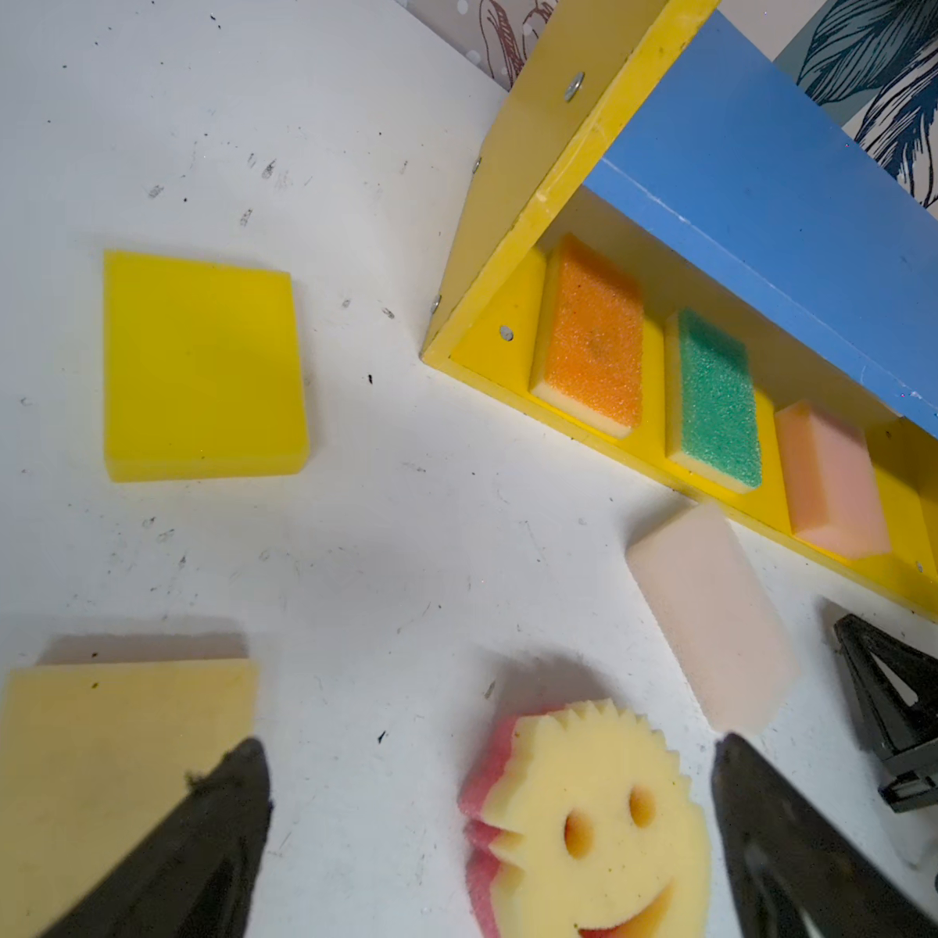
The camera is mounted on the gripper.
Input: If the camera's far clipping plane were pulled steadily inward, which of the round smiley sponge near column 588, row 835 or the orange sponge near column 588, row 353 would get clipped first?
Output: the orange sponge
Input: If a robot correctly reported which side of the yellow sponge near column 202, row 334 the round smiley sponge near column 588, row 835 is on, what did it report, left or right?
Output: right
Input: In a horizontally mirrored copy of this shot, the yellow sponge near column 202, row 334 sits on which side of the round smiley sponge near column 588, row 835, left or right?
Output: right
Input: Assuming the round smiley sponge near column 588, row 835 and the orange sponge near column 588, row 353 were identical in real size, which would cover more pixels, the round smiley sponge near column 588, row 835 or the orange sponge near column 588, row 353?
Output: the round smiley sponge
